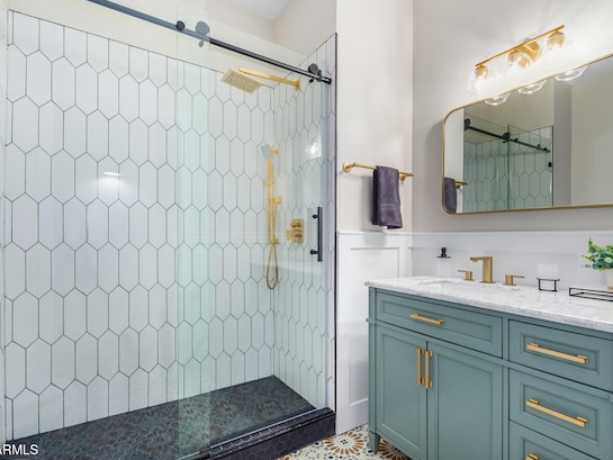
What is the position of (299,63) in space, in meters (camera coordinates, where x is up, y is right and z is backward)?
(1.07, -0.04, -2.20)

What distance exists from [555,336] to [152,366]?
86.8 inches

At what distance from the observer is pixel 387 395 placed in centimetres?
169

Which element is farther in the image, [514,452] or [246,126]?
[246,126]

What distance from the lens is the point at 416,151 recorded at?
2.27m

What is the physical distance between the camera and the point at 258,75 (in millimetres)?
2081

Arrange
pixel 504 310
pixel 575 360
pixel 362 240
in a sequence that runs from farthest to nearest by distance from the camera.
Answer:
pixel 362 240 > pixel 504 310 > pixel 575 360

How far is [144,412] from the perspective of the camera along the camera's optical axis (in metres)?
2.14

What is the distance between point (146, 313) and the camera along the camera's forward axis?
87.7 inches

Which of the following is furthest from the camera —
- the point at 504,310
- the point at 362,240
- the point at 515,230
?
the point at 362,240

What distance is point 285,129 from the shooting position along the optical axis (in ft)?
7.40

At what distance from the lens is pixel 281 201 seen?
7.47 ft

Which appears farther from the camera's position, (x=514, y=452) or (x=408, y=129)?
(x=408, y=129)

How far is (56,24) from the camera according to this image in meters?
1.97

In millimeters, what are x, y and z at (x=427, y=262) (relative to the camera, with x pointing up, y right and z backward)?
(-211, 790, -2183)

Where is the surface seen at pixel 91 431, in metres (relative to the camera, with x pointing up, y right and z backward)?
(-1.12, -1.19, -1.94)

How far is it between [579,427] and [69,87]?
9.12 feet

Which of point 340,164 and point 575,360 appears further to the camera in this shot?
point 340,164

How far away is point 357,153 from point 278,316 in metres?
1.23

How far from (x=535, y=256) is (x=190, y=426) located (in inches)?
74.2

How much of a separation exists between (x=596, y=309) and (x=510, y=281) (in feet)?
1.90

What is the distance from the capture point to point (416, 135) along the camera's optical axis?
226 cm

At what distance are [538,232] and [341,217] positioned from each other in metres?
1.00
